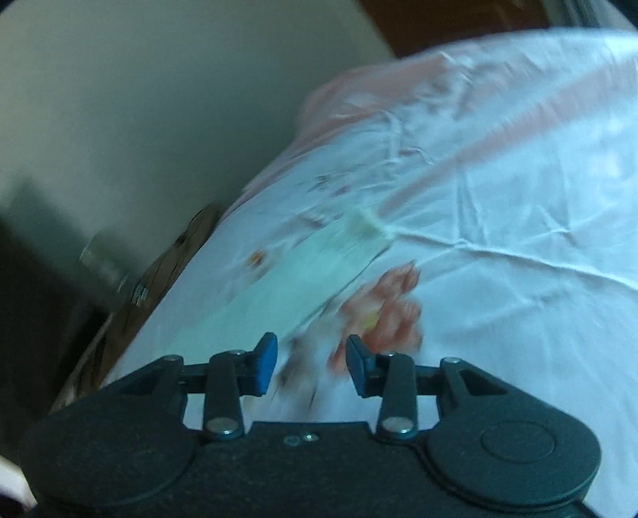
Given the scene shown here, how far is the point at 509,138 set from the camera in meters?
0.218

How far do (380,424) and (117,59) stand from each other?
1.327 meters

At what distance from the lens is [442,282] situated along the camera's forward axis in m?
0.180

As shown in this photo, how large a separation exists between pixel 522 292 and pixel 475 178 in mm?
120

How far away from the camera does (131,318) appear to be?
2.801 feet

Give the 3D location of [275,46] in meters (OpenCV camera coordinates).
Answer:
(-0.162, -0.977, 1.008)

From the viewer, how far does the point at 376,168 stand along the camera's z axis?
0.321 metres

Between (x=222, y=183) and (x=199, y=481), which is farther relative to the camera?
(x=222, y=183)

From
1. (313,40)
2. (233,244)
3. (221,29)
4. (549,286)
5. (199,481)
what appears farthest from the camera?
(313,40)

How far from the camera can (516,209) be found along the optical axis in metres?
0.172

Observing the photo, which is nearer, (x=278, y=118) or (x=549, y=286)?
(x=549, y=286)

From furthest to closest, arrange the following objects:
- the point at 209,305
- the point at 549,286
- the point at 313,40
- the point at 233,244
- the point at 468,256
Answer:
the point at 313,40 > the point at 233,244 > the point at 209,305 > the point at 468,256 > the point at 549,286

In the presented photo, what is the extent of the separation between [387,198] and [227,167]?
0.993 meters

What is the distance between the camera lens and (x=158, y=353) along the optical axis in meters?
0.373

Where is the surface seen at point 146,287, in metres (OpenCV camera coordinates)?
(-0.614, 0.059, 0.971)

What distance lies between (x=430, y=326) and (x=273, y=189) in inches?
15.24

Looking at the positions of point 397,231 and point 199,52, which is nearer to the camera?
point 397,231

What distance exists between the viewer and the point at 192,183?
106.2 centimetres

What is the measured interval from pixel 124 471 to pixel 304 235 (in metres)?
0.303

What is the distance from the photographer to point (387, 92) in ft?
1.391

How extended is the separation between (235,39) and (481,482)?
1.382m

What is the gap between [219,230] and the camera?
0.528 m

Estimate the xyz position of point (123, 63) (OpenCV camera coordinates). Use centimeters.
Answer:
(-72.8, -80.2, 74.7)
